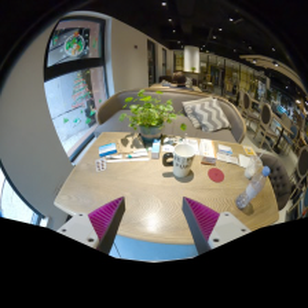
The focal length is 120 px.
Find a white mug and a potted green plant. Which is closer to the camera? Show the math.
White mug: pixel (182, 161), depth ≈ 45.2 cm
Potted green plant: pixel (149, 116), depth ≈ 59.9 cm
Compare the depths: 45.2 < 59.9
Closer: white mug
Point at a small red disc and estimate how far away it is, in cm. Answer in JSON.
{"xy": [216, 175], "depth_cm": 52.5}
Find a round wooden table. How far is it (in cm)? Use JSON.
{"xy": [145, 193], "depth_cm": 46.6}
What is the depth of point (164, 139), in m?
0.75
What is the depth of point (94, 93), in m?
1.38
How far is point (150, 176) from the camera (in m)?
0.53
